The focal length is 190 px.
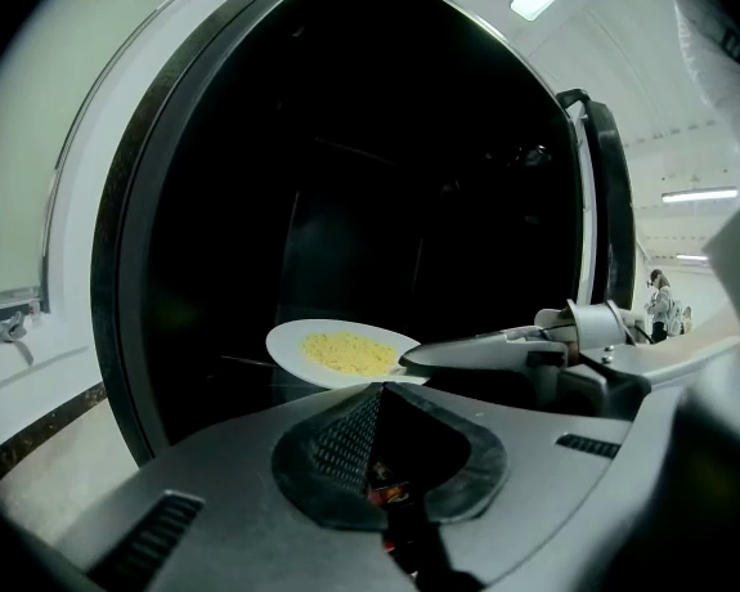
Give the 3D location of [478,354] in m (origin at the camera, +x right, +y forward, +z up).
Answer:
(0.071, 0.116, -0.040)

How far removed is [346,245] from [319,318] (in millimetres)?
149

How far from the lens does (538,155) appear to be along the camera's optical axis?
0.16 m

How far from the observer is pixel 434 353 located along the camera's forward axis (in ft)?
0.42

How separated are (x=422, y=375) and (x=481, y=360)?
4.2cm

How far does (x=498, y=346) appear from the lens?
11.2cm

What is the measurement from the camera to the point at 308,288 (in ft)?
1.15

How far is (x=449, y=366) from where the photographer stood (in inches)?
4.78

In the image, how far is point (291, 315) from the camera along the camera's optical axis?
0.34 m

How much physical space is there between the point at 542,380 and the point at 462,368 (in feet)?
0.20

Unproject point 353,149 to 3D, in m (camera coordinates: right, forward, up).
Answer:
(-0.037, 0.333, 0.292)

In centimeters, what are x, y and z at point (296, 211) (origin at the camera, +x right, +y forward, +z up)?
(-13.2, 32.2, 15.0)

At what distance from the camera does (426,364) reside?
128 millimetres

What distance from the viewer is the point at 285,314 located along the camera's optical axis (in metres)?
0.34

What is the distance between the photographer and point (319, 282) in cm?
35.7
